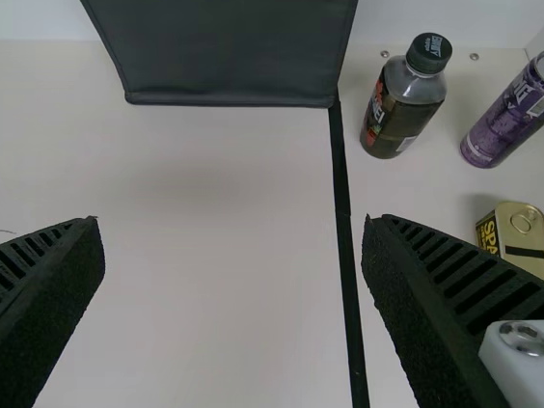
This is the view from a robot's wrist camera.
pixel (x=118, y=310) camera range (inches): 16.4
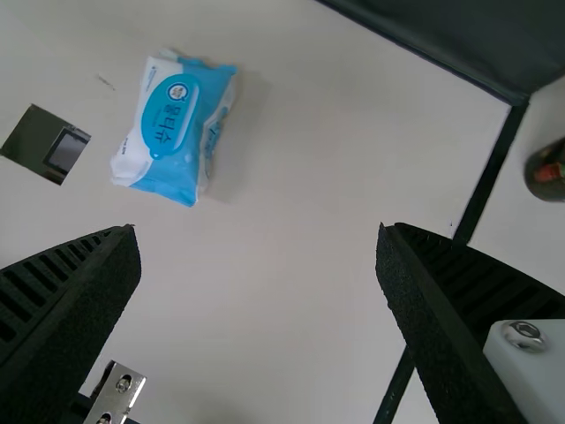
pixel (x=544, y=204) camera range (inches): 15.2
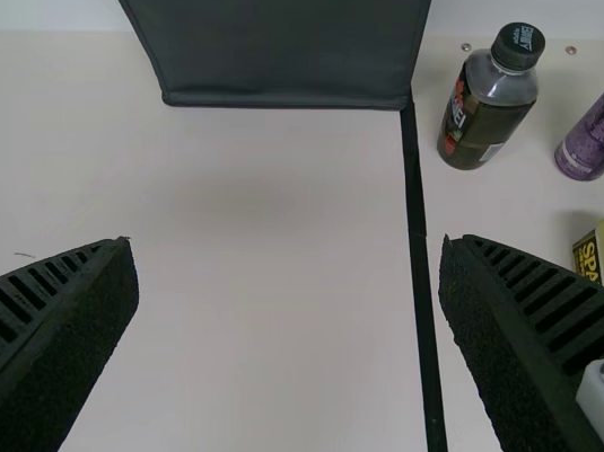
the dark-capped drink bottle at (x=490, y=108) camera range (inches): 15.7
